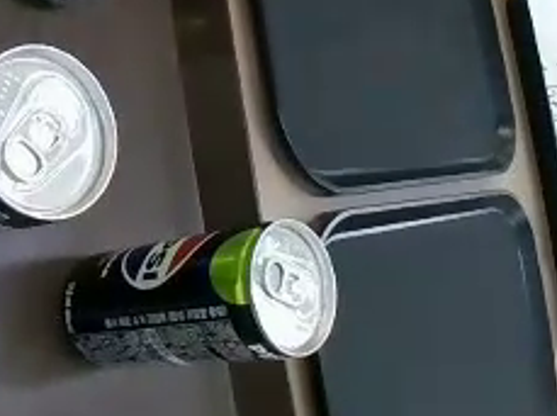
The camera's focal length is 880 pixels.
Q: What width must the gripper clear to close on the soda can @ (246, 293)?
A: 4.9 centimeters
